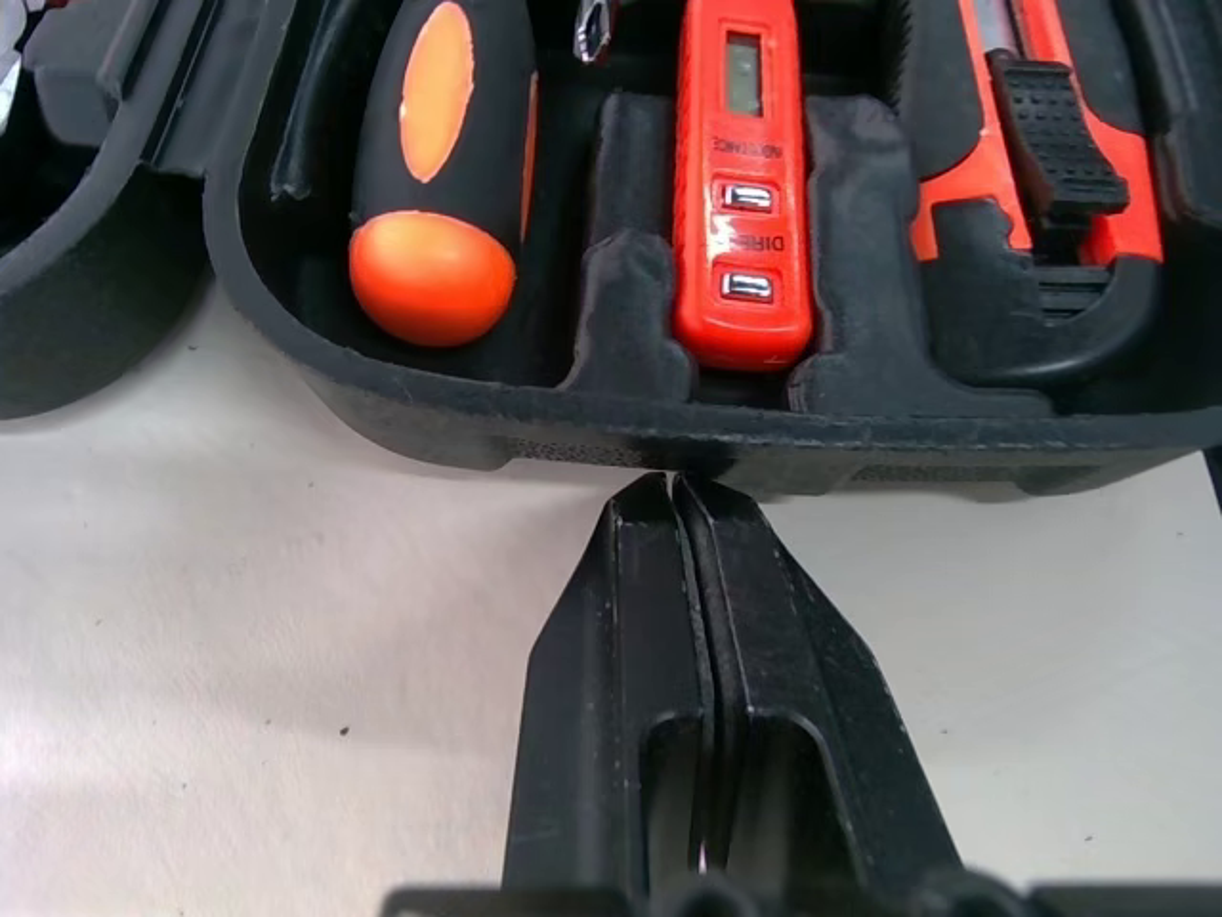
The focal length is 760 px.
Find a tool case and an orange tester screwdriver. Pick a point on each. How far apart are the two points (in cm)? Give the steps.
Tool case: pixel (180, 138), depth ~ 10.0 cm
Orange tester screwdriver: pixel (447, 134), depth ~ 10.0 cm
Difference in the image plane ~ 3.6 cm
Depth difference = 10.0 - 10.0 = 0.0 cm
Straight-line distance = sqrt(difference in the image plane**2 + depth difference**2) = sqrt(3.6**2 + 0.0**2) = 3.6 cm
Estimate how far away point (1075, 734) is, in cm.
9.9
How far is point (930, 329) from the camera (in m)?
0.103
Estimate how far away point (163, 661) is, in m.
0.098
